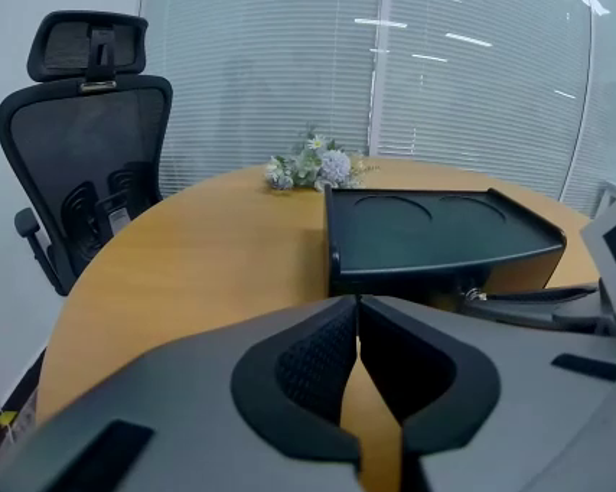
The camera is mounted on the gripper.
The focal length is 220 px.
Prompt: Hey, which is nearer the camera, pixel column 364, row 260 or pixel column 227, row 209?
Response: Looking at pixel column 364, row 260 and pixel column 227, row 209, what sits nearer the lens is pixel column 364, row 260.

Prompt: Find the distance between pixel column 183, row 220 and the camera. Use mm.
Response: In this image, the depth of pixel column 183, row 220 is roughly 323 millimeters.

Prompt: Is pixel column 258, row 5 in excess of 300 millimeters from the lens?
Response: yes

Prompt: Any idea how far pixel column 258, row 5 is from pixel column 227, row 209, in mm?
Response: Taking depth into account, pixel column 258, row 5 and pixel column 227, row 209 are 765 millimeters apart.

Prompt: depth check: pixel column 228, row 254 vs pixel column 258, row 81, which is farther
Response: Between pixel column 228, row 254 and pixel column 258, row 81, the more distant from the lens is pixel column 258, row 81.

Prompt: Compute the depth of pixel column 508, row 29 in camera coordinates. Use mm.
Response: The camera's distance to pixel column 508, row 29 comes out to 320 millimeters.

